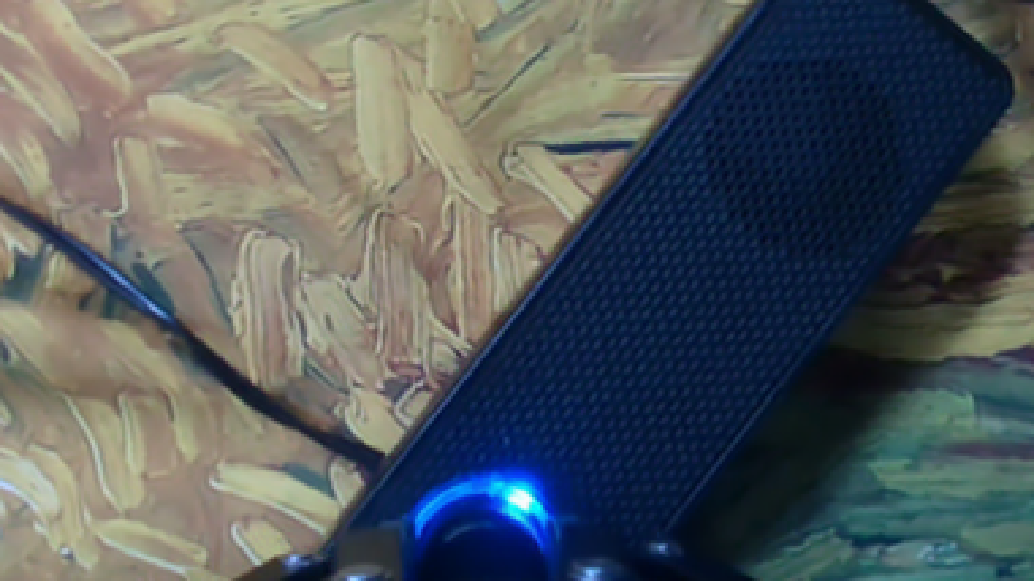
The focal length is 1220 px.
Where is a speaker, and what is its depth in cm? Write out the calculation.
Pixel: (755, 215)
Endpoints: (537, 487), (928, 0)
Size in pixels = √((928 - 537)² + (487 - 0)²) = 625 px
Real size ≈ 13.5 cm
Depth = focal length × real size / size in pixels = 1220 × 13.5 / 625 = 26.4 cm
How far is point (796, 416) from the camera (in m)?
0.318
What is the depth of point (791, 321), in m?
0.265
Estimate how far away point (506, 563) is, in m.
0.247
